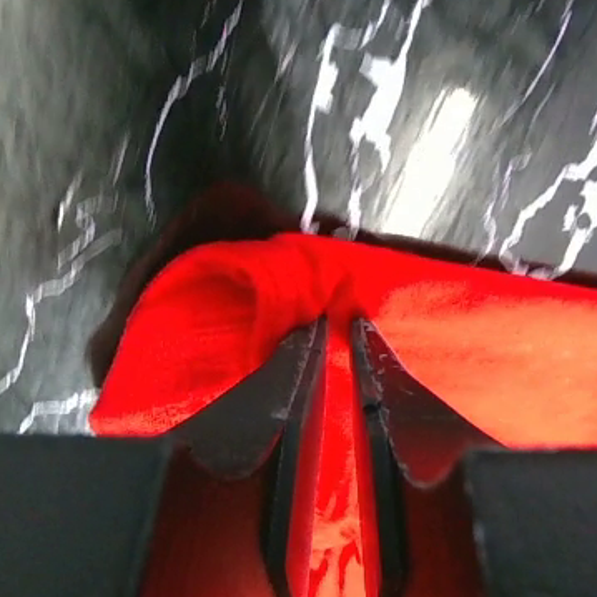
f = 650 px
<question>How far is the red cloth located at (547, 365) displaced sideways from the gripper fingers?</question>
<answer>5.9 centimetres to the right</answer>
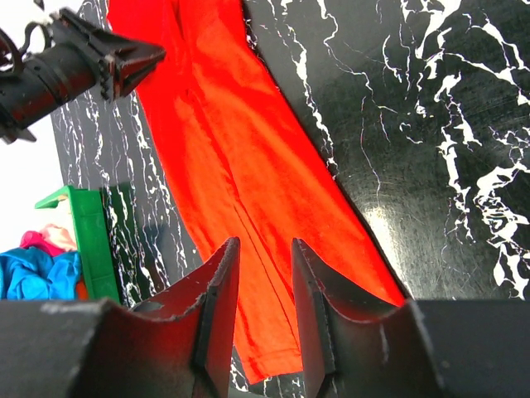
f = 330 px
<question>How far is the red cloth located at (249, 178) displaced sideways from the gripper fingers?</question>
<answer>1.8 centimetres to the left</answer>
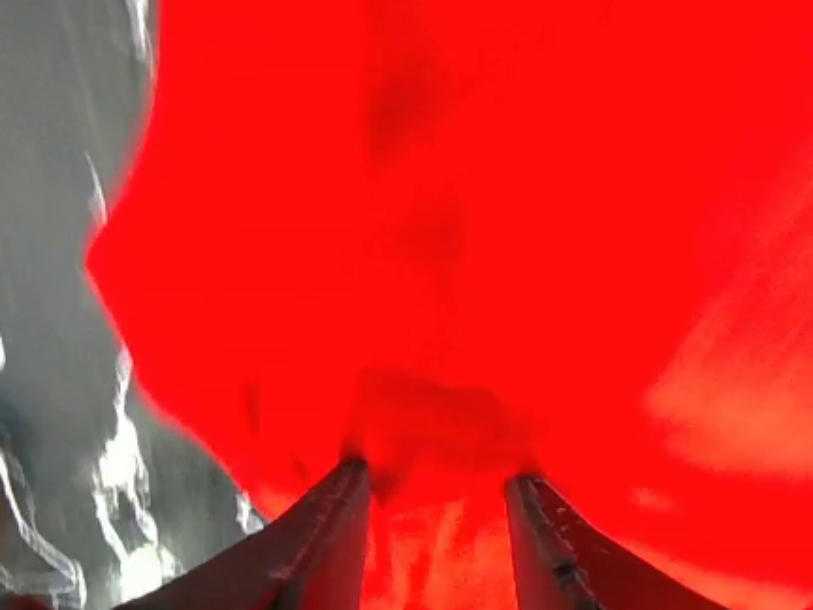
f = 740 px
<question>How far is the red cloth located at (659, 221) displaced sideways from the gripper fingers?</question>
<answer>3.6 centimetres to the right</answer>
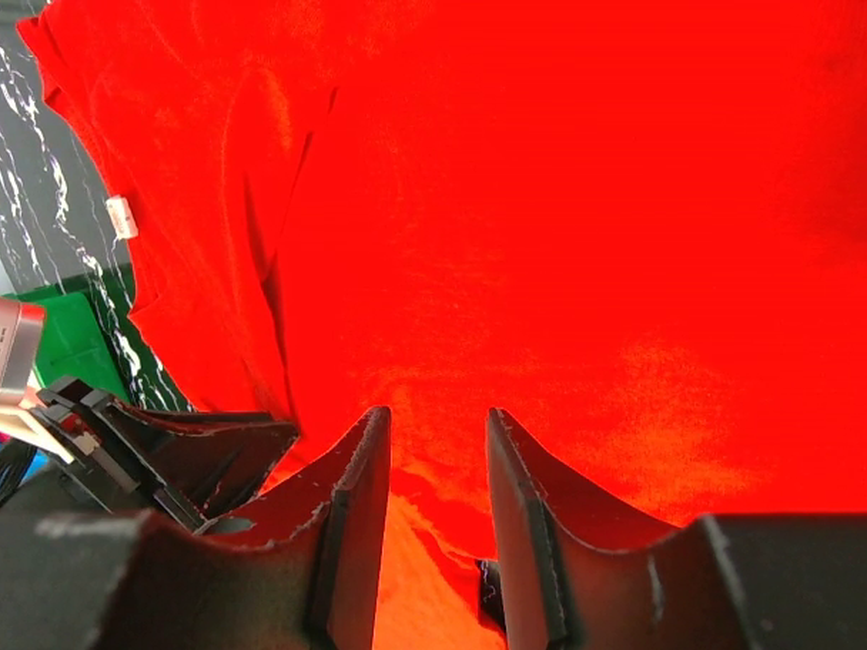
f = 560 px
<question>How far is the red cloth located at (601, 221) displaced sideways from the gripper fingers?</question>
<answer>5.4 centimetres to the right</answer>
